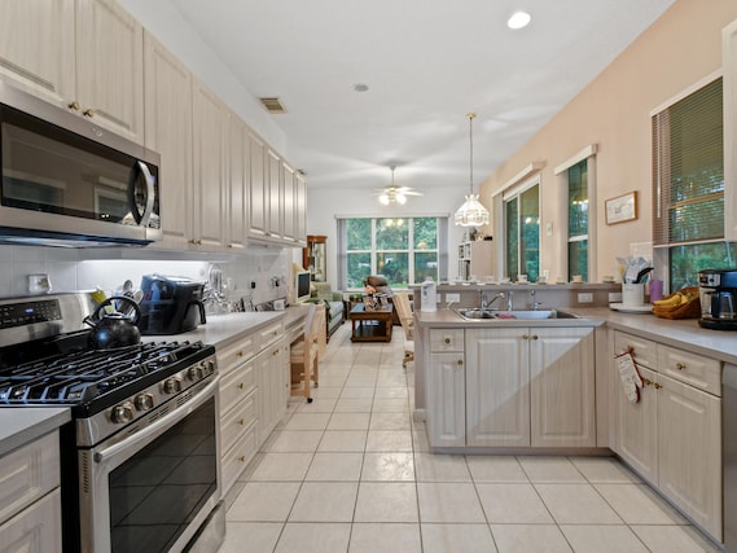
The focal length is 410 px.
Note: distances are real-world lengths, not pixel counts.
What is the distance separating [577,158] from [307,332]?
3128 mm

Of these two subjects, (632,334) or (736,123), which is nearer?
(736,123)

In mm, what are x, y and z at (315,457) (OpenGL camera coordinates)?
(-343, -1167, -2659)

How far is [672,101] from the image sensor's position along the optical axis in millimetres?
2767

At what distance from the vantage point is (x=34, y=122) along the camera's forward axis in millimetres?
1243

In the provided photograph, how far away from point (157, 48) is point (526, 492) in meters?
2.96

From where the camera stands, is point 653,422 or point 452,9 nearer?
point 653,422

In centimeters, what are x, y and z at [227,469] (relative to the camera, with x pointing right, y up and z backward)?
(-72, -98, -209)

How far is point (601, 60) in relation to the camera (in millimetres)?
3429

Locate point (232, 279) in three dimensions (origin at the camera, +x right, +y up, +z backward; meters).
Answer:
(-1.12, -0.02, -3.38)

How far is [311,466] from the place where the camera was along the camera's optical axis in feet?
8.33

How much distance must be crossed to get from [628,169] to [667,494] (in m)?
2.35

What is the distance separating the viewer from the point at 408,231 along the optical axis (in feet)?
29.2

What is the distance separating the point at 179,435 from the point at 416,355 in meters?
2.20

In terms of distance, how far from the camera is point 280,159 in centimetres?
385

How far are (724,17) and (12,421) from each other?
11.9 feet

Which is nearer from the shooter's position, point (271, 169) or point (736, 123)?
point (736, 123)

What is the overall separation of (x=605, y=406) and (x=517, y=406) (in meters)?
0.53

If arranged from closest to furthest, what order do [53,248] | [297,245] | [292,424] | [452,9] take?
[53,248]
[452,9]
[292,424]
[297,245]

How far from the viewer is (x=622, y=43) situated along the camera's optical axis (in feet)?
10.4

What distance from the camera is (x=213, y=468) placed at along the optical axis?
6.01ft

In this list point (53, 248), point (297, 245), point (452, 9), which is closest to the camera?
point (53, 248)

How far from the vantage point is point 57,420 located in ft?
3.35
